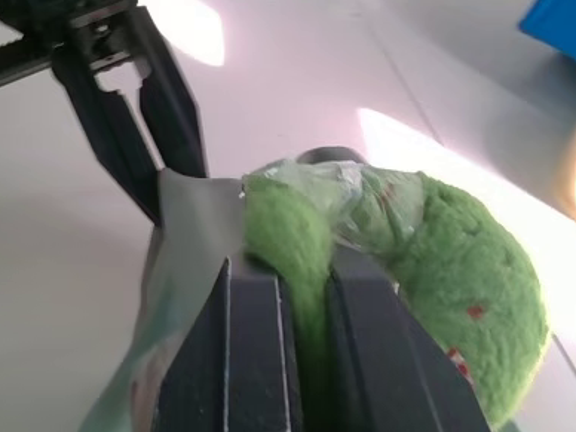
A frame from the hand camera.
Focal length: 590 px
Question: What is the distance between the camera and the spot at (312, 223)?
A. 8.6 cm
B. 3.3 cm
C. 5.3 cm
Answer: A

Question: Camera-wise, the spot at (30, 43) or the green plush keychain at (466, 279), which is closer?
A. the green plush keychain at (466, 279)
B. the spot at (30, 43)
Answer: A

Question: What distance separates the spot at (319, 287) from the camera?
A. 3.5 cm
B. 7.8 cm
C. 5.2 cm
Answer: B

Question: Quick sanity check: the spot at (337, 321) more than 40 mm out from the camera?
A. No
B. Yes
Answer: B

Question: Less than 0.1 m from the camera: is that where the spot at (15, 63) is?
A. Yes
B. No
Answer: B

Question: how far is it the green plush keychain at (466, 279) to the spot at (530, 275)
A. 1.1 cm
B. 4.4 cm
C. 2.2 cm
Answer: A

